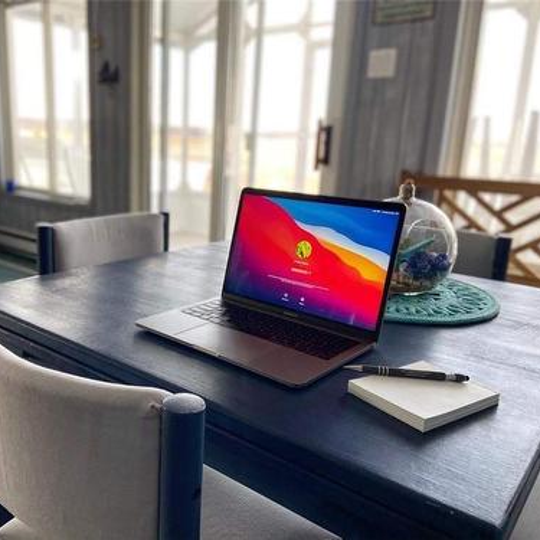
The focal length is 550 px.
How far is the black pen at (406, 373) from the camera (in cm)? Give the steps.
Opposite edges: (343, 367), (469, 378)
Real span parallel to the image plane ≈ 18.7 cm
Apparent span = √((469 - 343)² + (378 - 367)²) = 126 px
Depth = focal length × real span / apparent span = 550 × 18.7 / 126 = 81.6 cm
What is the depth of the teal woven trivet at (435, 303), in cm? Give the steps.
Opposite edges: (386, 304), (499, 304)
Real span parallel to the image plane ≈ 24.5 cm
Apparent span = 499 - 386 = 113 px
Depth = focal length × real span / apparent span = 550 × 24.5 / 113 = 119.2 cm
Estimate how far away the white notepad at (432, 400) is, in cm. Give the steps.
Opposite edges: (347, 387), (498, 399)
Real span parallel to the image plane ≈ 20.9 cm
Apparent span = √((498 - 347)² + (399 - 387)²) = 151 px
Depth = focal length × real span / apparent span = 550 × 20.9 / 151 = 76.1 cm
